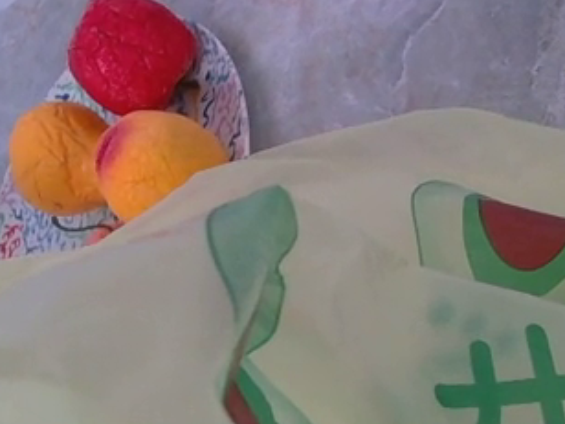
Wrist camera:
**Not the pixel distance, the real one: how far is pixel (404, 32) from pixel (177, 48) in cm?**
It comes to 12.9cm.

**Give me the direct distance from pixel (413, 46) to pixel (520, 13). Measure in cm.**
Around 5.2cm.

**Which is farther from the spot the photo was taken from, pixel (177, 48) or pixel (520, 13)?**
Pixel (177, 48) sits farther back.

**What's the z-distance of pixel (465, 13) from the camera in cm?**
31.7cm or so.

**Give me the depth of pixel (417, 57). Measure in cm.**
32.9cm.

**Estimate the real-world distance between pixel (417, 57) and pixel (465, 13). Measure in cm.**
Straight line: 2.8cm.

